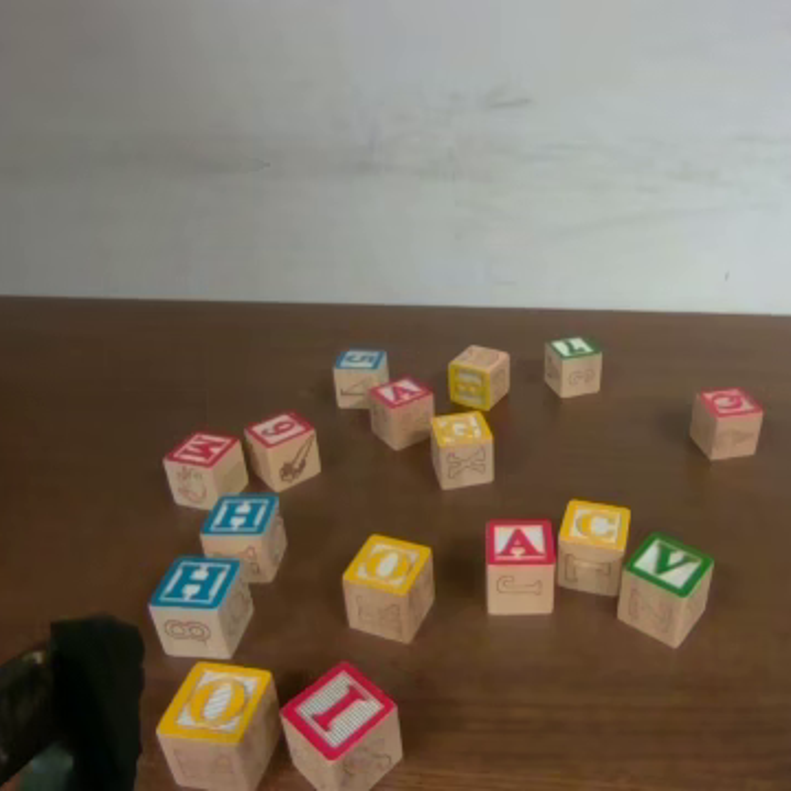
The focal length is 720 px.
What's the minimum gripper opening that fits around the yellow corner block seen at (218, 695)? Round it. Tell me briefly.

The yellow corner block seen at (218, 695) is roughly 3 centimeters across.

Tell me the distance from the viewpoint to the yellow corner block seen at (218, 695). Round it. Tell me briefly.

The yellow corner block seen at (218, 695) lies at roughly 25 centimeters from the camera.

